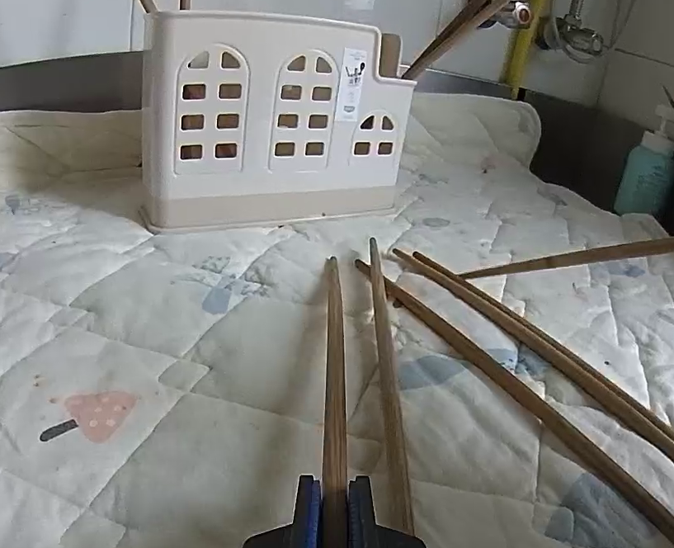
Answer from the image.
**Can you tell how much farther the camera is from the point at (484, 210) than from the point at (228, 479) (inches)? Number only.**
11.8

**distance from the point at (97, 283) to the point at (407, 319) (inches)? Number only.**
6.4

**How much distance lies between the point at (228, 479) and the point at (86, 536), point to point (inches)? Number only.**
2.0

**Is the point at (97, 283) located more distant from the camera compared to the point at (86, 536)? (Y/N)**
Y

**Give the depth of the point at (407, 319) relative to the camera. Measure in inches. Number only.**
10.0

